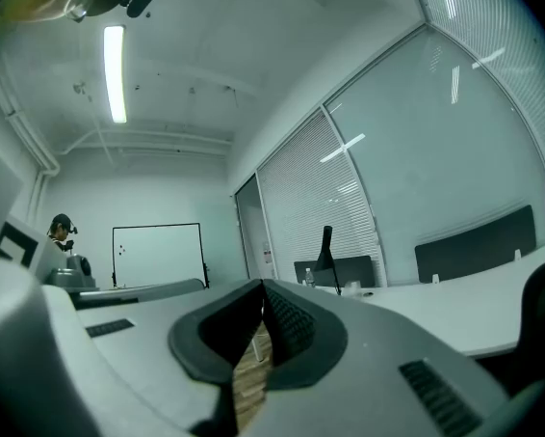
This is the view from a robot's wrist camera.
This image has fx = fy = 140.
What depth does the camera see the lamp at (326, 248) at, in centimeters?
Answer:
76.0 centimeters.
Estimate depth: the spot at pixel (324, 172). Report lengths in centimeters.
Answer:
121.4 centimeters.
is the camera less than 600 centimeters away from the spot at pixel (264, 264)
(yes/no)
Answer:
Yes.
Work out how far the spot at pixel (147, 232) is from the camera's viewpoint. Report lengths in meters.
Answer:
1.516 meters.
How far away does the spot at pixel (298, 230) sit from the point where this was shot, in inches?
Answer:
59.0 inches.
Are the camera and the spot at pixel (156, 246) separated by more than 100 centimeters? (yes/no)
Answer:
Yes.
